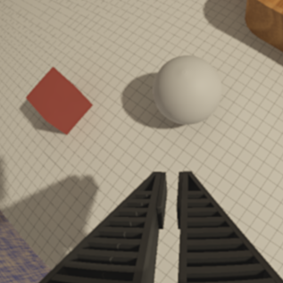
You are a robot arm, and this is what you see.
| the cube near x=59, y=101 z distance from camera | 24 centimetres |
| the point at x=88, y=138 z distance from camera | 27 centimetres |
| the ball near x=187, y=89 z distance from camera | 20 centimetres |
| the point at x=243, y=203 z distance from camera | 21 centimetres |
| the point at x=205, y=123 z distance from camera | 24 centimetres |
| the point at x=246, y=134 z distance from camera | 23 centimetres |
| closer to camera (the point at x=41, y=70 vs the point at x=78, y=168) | The point at x=78, y=168 |
